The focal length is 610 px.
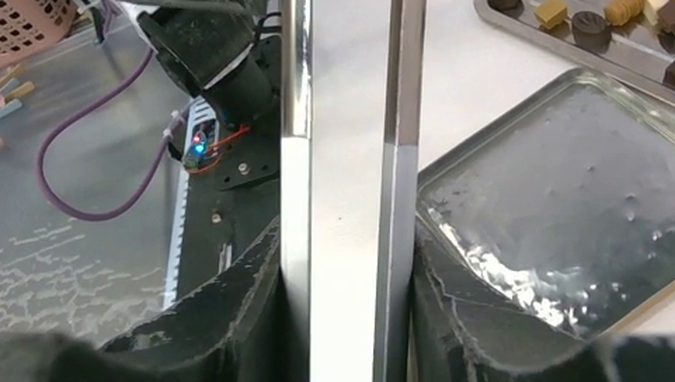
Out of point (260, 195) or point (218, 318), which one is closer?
point (218, 318)

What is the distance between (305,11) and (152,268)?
0.49 m

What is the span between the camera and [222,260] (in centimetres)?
52.8

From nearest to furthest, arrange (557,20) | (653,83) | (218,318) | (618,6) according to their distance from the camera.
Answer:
(218,318) → (653,83) → (618,6) → (557,20)

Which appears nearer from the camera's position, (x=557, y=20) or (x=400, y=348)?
(x=400, y=348)

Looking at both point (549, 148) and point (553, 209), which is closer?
point (553, 209)

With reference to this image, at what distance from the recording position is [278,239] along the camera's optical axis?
0.12 m

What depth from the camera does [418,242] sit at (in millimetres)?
119

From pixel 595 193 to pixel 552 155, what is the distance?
47mm

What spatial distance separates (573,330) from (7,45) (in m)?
0.85

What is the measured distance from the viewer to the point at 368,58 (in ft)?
1.99

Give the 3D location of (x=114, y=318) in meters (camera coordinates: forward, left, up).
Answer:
(0.547, 0.197, -0.112)

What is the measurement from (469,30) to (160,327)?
538mm

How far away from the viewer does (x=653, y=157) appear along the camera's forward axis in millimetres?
423

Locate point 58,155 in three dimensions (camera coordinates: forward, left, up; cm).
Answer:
(72.9, 33.3, 4.3)

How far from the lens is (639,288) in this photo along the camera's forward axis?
381mm

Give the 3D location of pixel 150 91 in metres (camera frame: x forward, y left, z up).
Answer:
(0.726, 0.223, 0.119)

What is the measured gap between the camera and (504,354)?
68 mm

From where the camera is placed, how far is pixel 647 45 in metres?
0.48

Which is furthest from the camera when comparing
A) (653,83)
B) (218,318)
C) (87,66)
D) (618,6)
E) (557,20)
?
(87,66)

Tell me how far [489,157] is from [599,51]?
135mm

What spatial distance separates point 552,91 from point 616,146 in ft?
0.25

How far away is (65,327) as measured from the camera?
56.4 centimetres
